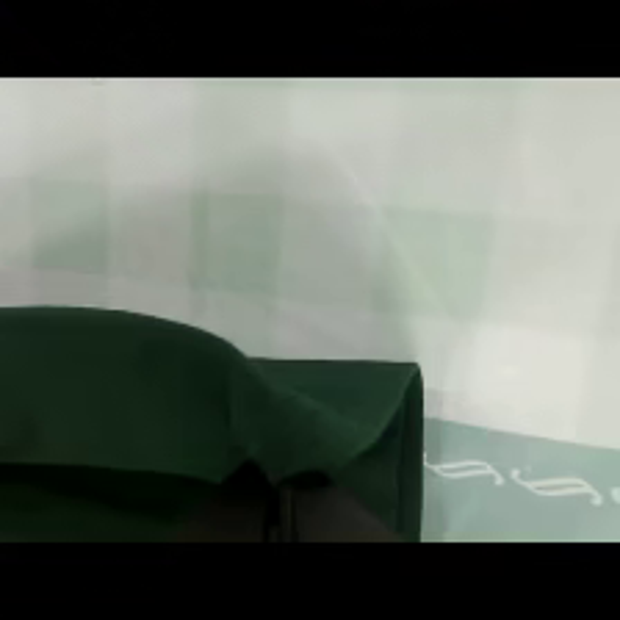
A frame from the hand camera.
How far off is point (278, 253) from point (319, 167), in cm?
About 3.8 cm.
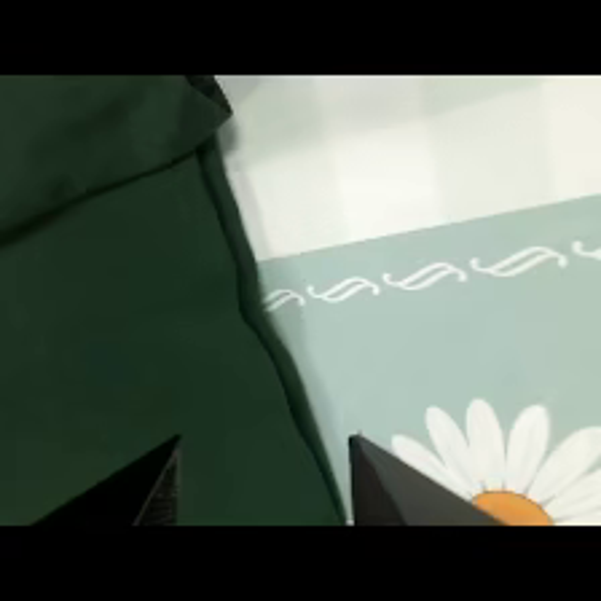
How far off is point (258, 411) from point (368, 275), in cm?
About 9.2 cm.
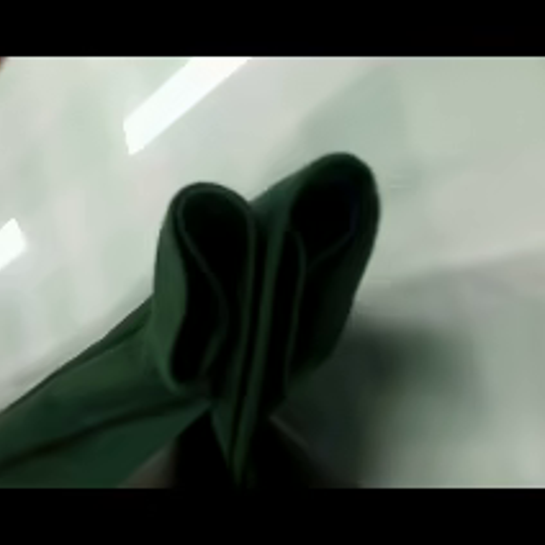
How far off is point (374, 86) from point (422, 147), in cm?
About 2.6 cm.
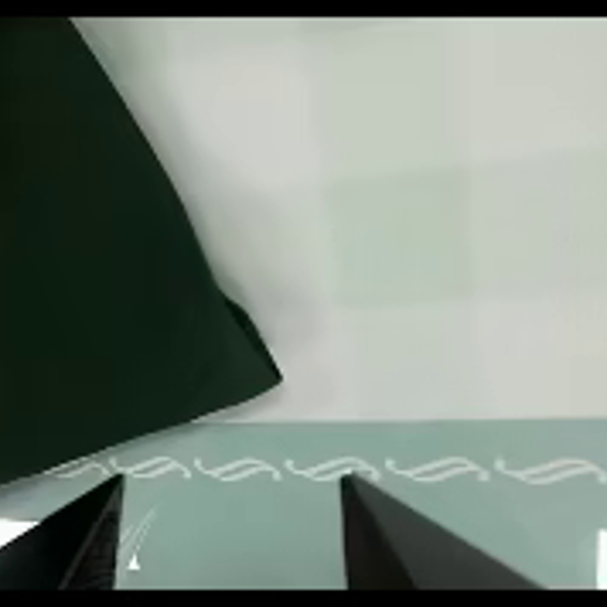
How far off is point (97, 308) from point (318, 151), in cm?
About 9.5 cm.
